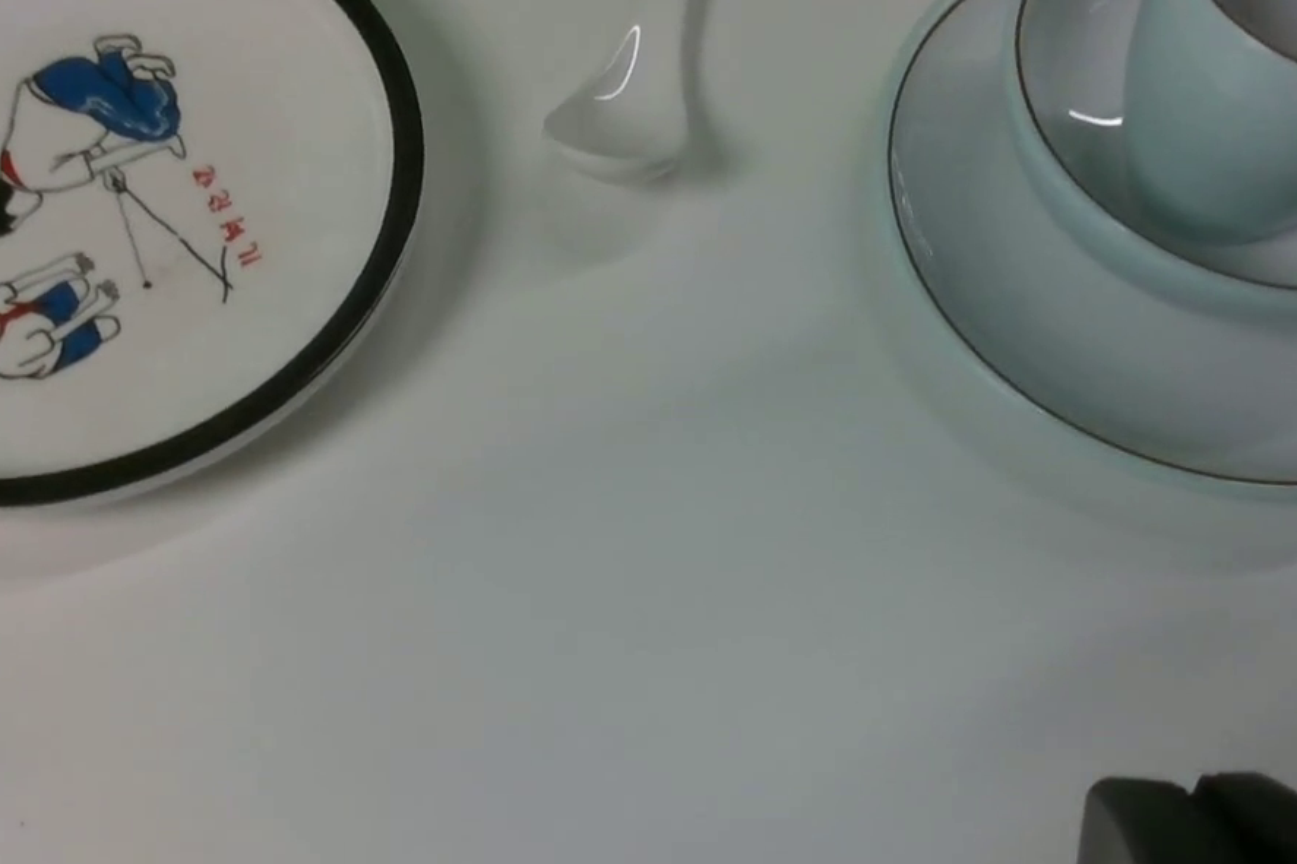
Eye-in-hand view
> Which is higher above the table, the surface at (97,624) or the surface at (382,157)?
The surface at (382,157)
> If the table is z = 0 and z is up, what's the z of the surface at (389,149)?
0.022m
